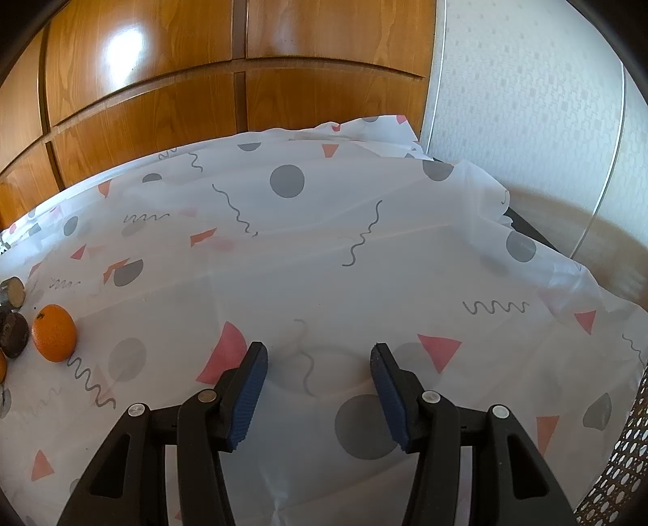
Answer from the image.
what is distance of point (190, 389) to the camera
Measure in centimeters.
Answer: 10.4 cm
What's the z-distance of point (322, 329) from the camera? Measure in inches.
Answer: 5.3 in
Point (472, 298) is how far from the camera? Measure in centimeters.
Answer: 15.6 cm
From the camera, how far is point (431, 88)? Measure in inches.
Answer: 15.2 in
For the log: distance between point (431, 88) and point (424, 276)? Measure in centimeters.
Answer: 51.0 cm
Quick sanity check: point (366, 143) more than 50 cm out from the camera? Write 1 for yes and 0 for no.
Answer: 0
